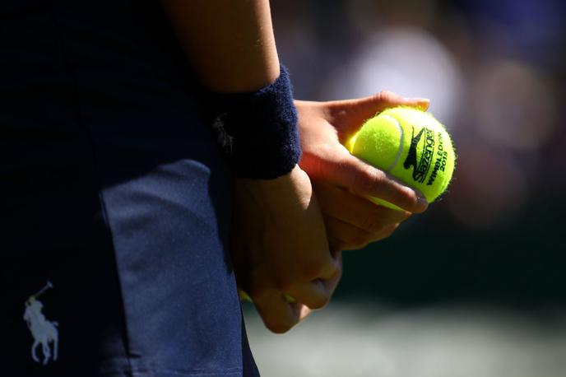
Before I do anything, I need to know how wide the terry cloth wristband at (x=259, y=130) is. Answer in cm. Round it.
I'd put it at 7 centimetres.

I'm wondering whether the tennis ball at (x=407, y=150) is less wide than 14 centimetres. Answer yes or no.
yes

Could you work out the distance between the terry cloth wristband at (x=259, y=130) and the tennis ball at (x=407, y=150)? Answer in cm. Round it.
Around 15 centimetres.

